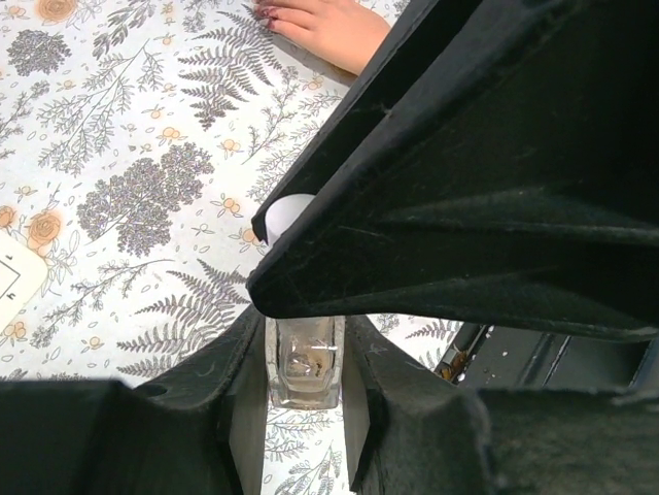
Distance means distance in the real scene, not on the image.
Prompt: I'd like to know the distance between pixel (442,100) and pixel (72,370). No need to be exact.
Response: 38 centimeters

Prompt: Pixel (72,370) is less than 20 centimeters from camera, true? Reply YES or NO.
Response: NO

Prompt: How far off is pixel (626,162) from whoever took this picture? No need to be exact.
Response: 7 centimeters

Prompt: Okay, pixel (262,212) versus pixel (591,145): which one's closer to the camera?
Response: pixel (591,145)

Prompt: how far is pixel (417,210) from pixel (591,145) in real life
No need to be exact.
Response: 3 centimeters

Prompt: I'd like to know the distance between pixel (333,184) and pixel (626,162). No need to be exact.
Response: 5 centimeters

